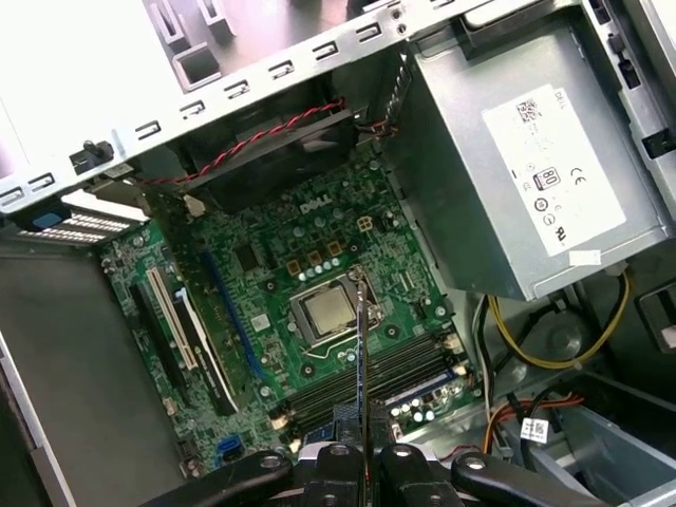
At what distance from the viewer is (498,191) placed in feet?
0.670

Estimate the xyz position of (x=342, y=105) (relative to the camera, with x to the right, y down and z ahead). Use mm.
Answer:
(3, -76, 210)

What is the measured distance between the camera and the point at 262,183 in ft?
0.846

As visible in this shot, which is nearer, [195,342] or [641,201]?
[641,201]

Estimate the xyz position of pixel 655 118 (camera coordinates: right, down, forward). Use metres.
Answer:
(0.150, -0.065, 0.195)

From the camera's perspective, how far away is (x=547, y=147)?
0.670 feet

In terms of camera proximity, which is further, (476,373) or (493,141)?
(476,373)

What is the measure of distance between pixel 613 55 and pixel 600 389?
0.230m

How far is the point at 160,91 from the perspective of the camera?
0.369 metres

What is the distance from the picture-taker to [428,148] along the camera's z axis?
0.244 meters

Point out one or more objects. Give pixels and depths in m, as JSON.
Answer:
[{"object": "small white tag", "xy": [533, 427], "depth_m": 0.264}, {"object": "green motherboard", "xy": [275, 227], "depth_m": 0.344}]

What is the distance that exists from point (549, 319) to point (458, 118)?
22.5 centimetres

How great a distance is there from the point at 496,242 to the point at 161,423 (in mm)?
284

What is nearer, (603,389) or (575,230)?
(575,230)

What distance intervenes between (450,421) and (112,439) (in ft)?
0.832

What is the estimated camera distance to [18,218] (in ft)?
0.674

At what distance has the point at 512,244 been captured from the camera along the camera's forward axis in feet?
0.666

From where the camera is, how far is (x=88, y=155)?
0.187 metres
